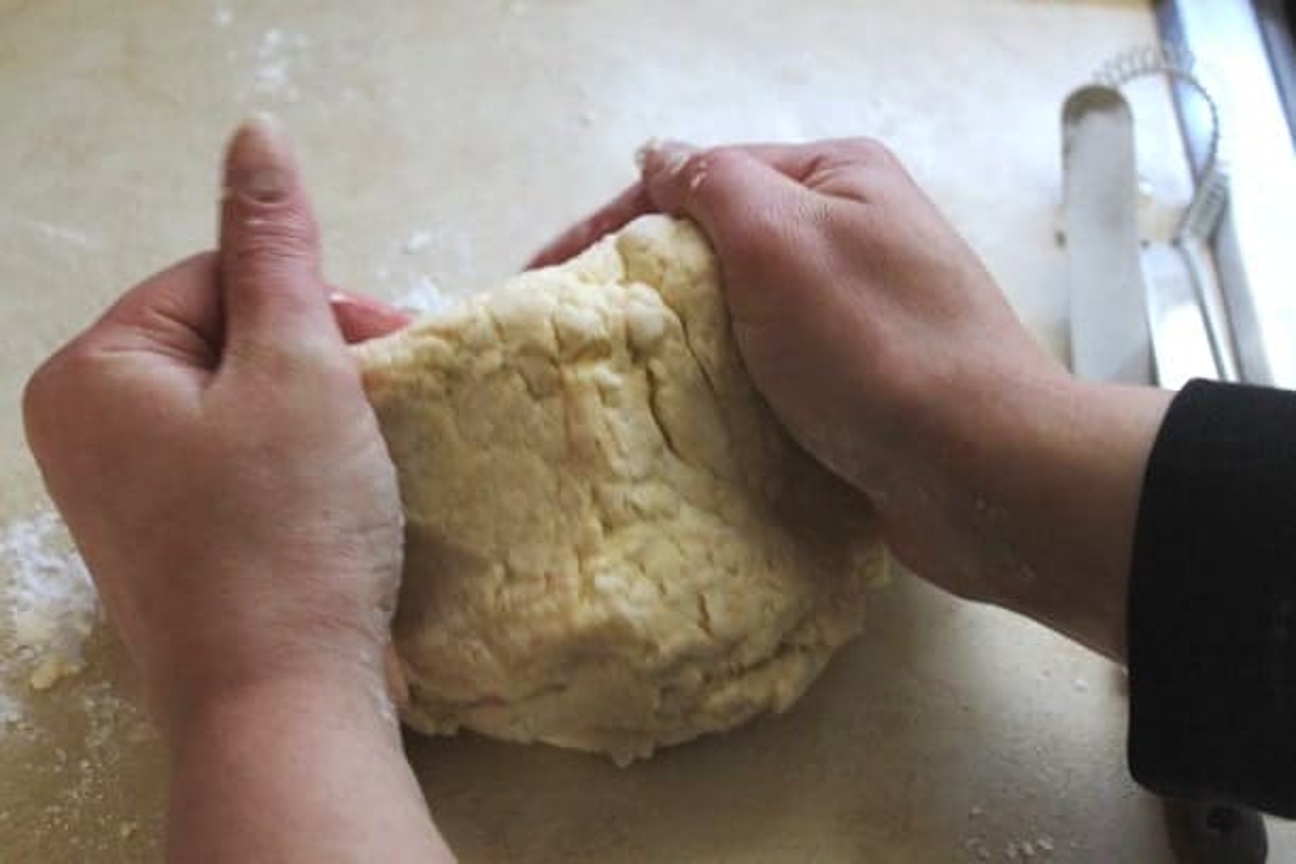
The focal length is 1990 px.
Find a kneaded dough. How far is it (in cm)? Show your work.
Pixel: (608, 510)
Edges: (506, 285), (706, 731)
Apparent size = sqrt((706 - 506)**2 + (731 - 285)**2) = 489 px
Actual size ~ 11.5 cm
Depth = focal length * actual size / apparent size = 1990 * 11.5 / 489 = 46.8 cm
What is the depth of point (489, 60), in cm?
65.7
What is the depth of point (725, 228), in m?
0.474
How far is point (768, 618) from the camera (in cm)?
47.3
